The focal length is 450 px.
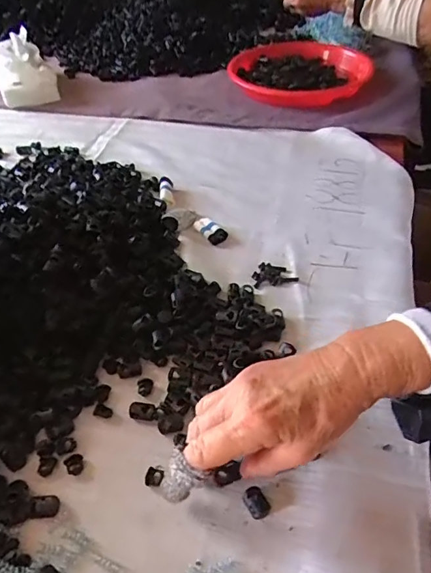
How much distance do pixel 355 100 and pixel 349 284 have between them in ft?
1.179

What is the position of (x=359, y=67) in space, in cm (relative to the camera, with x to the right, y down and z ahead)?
(23.0, -34.7, 71.1)

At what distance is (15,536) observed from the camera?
298 mm

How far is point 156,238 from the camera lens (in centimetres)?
48.7

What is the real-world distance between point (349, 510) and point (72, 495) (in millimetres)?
193

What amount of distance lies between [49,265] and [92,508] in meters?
0.203

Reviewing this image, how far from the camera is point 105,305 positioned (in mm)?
404

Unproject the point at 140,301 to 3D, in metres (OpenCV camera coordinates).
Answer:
(-0.068, 0.014, 0.413)

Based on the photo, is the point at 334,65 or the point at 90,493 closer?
the point at 90,493

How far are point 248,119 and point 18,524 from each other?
23.22 inches

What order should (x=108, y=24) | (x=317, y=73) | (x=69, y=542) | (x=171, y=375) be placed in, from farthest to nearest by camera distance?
(x=108, y=24)
(x=317, y=73)
(x=171, y=375)
(x=69, y=542)

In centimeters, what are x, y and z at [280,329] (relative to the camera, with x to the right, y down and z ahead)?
(5.9, 3.9, 39.6)

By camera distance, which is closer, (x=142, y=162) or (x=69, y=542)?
(x=69, y=542)

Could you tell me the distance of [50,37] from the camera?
3.249ft

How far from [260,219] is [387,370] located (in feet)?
0.952

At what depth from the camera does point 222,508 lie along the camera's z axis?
0.305 metres

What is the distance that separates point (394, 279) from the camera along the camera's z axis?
0.438m

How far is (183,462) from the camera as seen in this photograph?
0.271 meters

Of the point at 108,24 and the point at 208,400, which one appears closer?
the point at 208,400

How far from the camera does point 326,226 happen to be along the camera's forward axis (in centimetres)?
50.7

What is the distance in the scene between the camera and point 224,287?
44.8 cm

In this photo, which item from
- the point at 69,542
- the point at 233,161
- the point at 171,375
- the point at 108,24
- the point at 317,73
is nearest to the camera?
the point at 69,542

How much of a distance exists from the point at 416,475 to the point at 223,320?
0.197 metres
